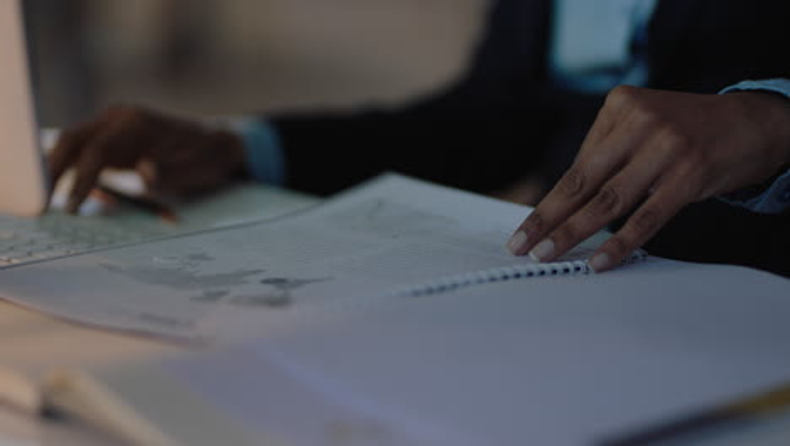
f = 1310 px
Distance of the surface at (36, 303) relative to the notebook spiral binding at (505, 274)? Answer: Close to 306 mm.
quick q: the notebook spiral binding under 2000 mm from the cam? (yes/no) Answer: Yes
Tell me the distance from the viewpoint to the surface at (753, 294). Answer: Close to 850 mm.
From the camera's point of view, is the surface at (662, 49) more than 3100 mm away? (yes/no) Answer: No
